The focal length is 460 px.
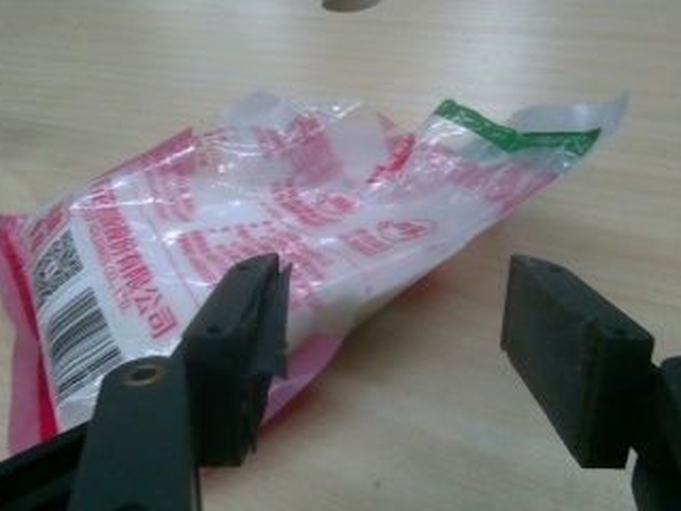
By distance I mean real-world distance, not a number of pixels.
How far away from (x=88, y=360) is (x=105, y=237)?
0.151 feet

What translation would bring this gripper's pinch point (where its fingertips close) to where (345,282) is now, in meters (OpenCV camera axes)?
(-0.010, 0.001, 0.021)

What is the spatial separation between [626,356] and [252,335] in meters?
0.058

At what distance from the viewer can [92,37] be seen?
1.302 feet

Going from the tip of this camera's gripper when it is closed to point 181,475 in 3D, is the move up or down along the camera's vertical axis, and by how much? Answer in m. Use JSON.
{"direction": "down", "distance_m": 0.017}

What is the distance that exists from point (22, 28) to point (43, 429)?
43.0 centimetres

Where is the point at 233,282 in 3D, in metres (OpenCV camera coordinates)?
(-0.020, 0.005, 0.087)

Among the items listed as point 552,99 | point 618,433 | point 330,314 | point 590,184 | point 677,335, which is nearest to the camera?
point 618,433

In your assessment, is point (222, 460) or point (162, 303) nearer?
point (222, 460)

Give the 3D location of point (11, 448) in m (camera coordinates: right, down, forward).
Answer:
(-0.112, 0.066, 0.159)

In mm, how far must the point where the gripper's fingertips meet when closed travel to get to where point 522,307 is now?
32

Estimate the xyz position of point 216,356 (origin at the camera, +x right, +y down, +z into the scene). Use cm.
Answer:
(-1.8, 1.5, 6.8)

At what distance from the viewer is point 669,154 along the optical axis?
0.210 meters

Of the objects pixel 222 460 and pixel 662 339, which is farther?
pixel 662 339

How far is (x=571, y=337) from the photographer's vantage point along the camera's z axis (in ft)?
0.244

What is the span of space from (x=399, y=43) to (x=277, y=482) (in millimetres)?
283

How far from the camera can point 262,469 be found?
0.474ft

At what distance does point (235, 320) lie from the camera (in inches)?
2.84

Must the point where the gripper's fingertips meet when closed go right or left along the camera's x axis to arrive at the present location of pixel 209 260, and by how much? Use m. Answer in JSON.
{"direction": "left", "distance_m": 0.053}

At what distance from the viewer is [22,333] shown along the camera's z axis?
19.1cm

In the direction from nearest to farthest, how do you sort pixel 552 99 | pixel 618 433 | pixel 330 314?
1. pixel 618 433
2. pixel 330 314
3. pixel 552 99

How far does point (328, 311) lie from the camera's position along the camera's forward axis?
13.0cm

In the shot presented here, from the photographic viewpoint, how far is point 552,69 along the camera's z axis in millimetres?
270

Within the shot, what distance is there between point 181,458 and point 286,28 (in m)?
0.365

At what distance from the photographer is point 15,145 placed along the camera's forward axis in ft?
0.963

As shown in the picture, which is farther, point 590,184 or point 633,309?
point 590,184

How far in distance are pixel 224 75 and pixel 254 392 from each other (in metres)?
0.292
